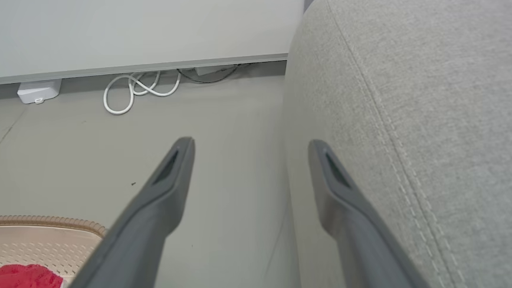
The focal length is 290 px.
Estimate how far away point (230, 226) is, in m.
0.499
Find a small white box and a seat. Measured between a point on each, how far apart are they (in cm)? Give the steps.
Small white box: pixel (38, 92), depth ≈ 74.7 cm
Seat: pixel (468, 130), depth ≈ 15.5 cm
Difference in the image plane ≈ 69.5 cm
Depth difference = 74.7 - 15.5 = 59.2 cm
Straight-line distance = sqrt(difference in the image plane^2 + depth difference^2) = sqrt(69.5^2 + 59.2^2) = 91.3 cm
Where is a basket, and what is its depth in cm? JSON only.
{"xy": [9, 221], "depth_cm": 34.1}
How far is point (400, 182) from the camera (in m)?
0.158
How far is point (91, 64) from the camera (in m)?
0.703
